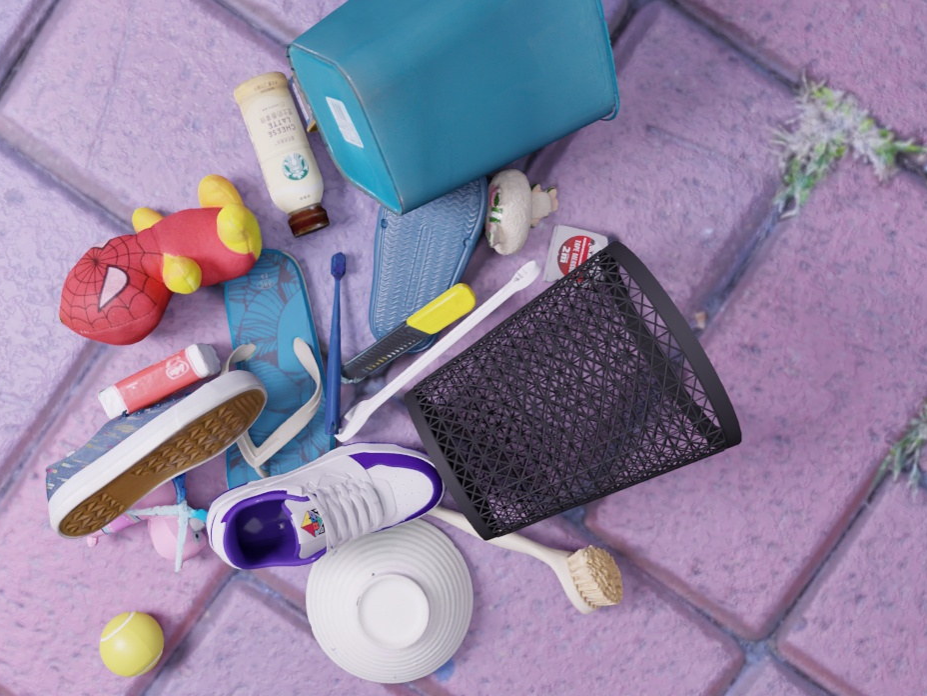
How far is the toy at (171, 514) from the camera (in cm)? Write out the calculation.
Edges: (87, 545), (185, 477)
Real span across the line of sight ≈ 12.3 cm
Apparent span = √((185 - 87)² + (545 - 477)²) = 119 px
Focal length ≈ 920 px
Distance = focal length · real span / apparent span = 920 · 12.3 / 119 = 95.1 cm
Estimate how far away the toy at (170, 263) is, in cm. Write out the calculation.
Edges: (64, 325), (247, 207)
Real span across the line of sight ≈ 21.6 cm
Apparent span = √((247 - 64)² + (325 - 207)²) = 218 px
Distance = focal length · real span / apparent span = 920 · 21.6 / 218 = 91.2 cm
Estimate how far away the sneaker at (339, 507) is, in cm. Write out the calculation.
Edges: (212, 548), (433, 463)
Real span across the line of sight ≈ 22.8 cm
Apparent span = √((433 - 212)² + (548 - 463)²) = 237 px
Distance = focal length · real span / apparent span = 920 · 22.8 / 237 = 88.5 cm
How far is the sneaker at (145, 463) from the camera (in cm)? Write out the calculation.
Edges: (50, 524), (262, 386)
Real span across the line of sight ≈ 24.1 cm
Apparent span = √((262 - 50)² + (524 - 386)²) = 253 px
Distance = focal length · real span / apparent span = 920 · 24.1 / 253 = 87.6 cm
